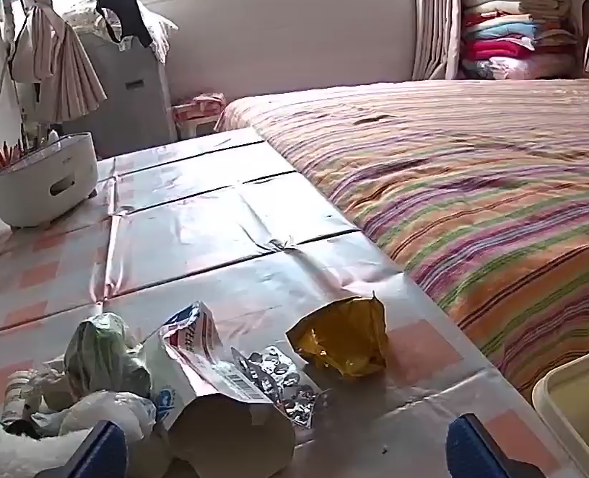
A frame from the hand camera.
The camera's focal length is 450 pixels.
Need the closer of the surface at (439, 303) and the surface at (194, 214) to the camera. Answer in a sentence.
From the camera's viewpoint, the closer of the surface at (439, 303) and the surface at (194, 214) is the surface at (439, 303).
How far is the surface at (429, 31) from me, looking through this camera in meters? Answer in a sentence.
Seen from the camera, the surface at (429, 31) lies at a depth of 2.692m.
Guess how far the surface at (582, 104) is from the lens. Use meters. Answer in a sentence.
The distance from the camera to the surface at (582, 104) is 1.287m.
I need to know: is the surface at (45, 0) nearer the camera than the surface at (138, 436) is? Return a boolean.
False
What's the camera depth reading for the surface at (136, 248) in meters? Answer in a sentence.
Relative to the camera, the surface at (136, 248) sits at a depth of 0.541m.
